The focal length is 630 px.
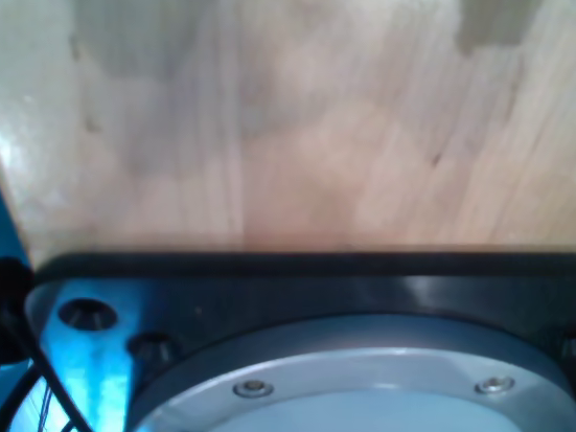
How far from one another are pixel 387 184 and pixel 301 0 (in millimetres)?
40

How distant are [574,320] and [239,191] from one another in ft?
0.269

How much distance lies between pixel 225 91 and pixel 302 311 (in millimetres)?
53

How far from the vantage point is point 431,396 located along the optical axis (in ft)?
0.457

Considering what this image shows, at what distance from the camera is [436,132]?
10.9 cm

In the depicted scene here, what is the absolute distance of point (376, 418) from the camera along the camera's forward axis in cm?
13.2

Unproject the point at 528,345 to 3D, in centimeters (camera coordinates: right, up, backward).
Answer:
(5.4, -2.9, -14.3)

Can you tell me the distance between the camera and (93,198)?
0.386 feet

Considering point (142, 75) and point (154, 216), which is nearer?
point (142, 75)

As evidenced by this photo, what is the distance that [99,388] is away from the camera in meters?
0.156

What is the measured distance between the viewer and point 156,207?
0.120 m

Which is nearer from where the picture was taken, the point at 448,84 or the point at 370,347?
the point at 448,84

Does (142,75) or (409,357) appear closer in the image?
(142,75)

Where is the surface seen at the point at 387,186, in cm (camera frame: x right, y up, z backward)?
(1.8, 0.5, -11.8)

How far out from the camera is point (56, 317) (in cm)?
13.5

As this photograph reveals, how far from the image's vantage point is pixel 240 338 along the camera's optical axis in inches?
5.27

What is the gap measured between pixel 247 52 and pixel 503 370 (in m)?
0.089

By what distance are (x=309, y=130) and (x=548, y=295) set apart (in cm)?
6.6

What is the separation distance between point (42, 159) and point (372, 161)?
0.057 m

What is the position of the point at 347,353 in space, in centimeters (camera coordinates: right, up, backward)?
(1.2, -2.8, -12.9)

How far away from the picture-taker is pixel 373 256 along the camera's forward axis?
0.132 m
